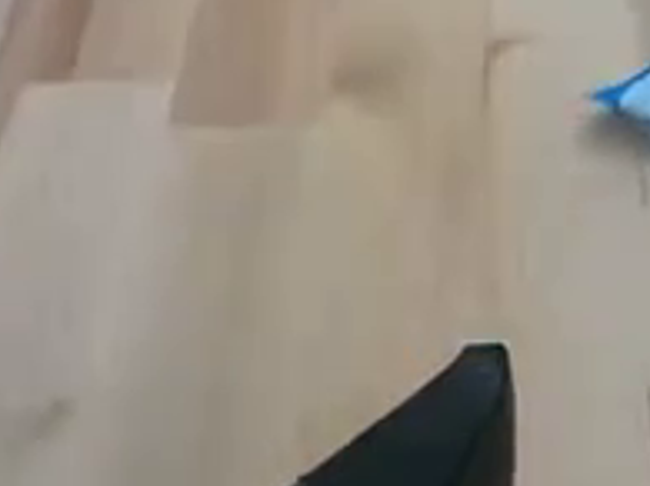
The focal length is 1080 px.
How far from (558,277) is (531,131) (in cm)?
5.2

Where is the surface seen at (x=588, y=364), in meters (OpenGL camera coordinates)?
(0.060, -0.028, -0.242)

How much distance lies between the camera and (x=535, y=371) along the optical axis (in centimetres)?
24.3

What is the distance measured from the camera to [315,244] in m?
0.28

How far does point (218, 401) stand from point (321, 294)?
0.04 m

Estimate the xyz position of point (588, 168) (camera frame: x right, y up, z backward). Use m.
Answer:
(0.070, 0.020, -0.282)

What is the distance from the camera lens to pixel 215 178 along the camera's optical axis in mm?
297

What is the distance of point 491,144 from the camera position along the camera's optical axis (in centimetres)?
29.2

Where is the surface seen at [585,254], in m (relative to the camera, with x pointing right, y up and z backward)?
(0.064, -0.003, -0.263)

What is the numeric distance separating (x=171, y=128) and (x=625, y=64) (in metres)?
0.13

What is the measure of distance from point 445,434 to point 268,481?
15.9cm

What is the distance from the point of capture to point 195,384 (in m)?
0.26

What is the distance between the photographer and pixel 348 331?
258mm

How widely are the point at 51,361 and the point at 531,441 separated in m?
0.11

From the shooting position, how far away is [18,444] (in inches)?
9.96

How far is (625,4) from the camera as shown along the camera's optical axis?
32.3 centimetres

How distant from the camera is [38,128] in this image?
1.044 ft
